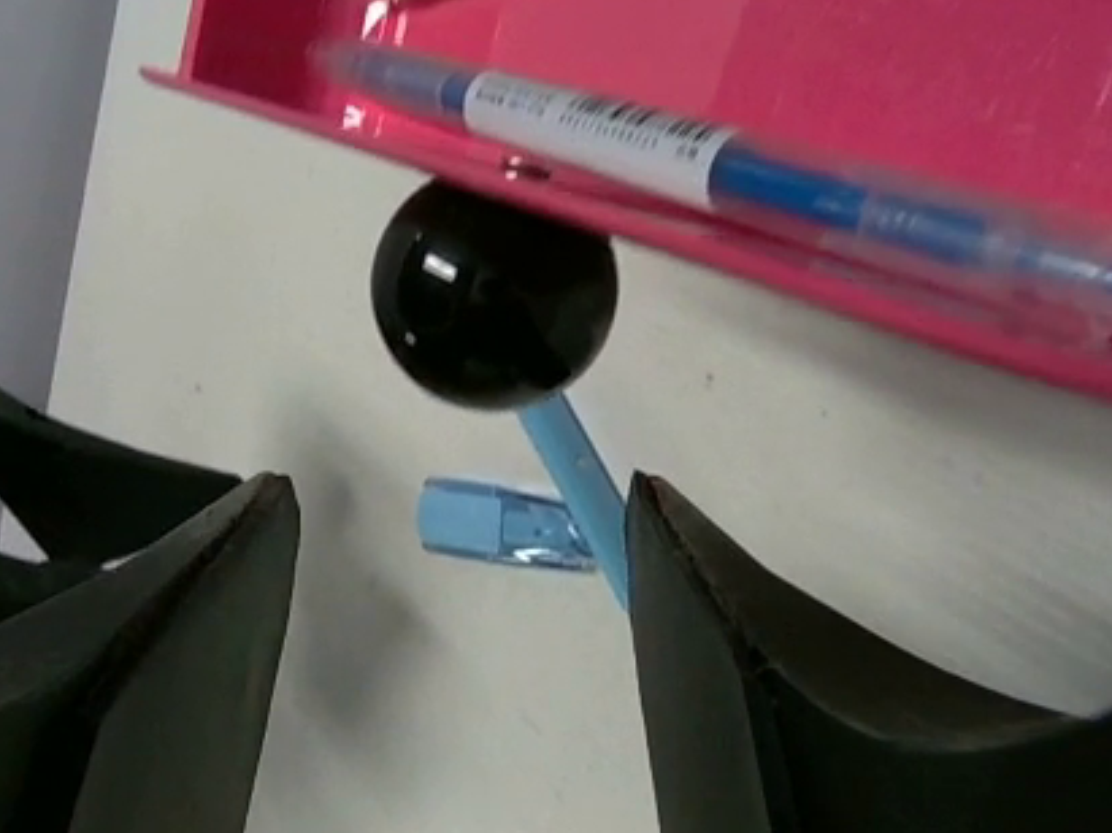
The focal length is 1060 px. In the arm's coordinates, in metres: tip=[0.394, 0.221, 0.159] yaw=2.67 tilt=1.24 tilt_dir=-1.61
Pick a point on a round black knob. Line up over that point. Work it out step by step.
Round black knob: pixel (496, 296)
Spot straight below the gripper: (970, 514)
Gap right in the picture ≈ 0.025 m, ignoring height (the point only appears left of the landing spot because of the viewpoint)
Gap up in the picture ≈ 0.023 m
Picture right, in the arm's axes = (cos(yaw), sin(yaw)) = (cos(2.67), sin(2.67)) = (-0.891, 0.454)
Picture up, in the arm's axes = (-sin(yaw), cos(yaw)) = (-0.454, -0.891)
Move = gap right * picture right + gap up * picture up = 0.025 * (-0.891, 0.454) + 0.023 * (-0.454, -0.891) = (-0.033, -0.009) m
Target = tip + move = (0.394, 0.221) + (-0.033, -0.009) = (0.361, 0.212) m
Distance to move = sqrt((-0.033)^2 + (-0.009)^2) = 0.034 m
Lined up to begin with (within 0.02 m)? 0.034 >= 0.02, so no
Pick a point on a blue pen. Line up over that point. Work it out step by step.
Blue pen: pixel (407, 82)
Spot straight below the gripper: (970, 514)
Gap right in the picture ≈ -0.007 m
Gap up in the picture ≈ 0.063 m
Picture right, in the arm's axes = (cos(yaw), sin(yaw)) = (cos(2.67), sin(2.67)) = (-0.891, 0.454)
Picture up, in the arm's axes = (-sin(yaw), cos(yaw)) = (-0.454, -0.891)
Move = gap right * picture right + gap up * picture up = -0.007 * (-0.891, 0.454) + 0.063 * (-0.454, -0.891) = (-0.022, -0.059) m
Target = tip + move = (0.394, 0.221) + (-0.022, -0.059) = (0.372, 0.162) m
Distance to move = sqrt((-0.022)^2 + (-0.059)^2) = 0.063 m
Lined up to begin with (within 0.02 m)? 0.063 >= 0.02, so no
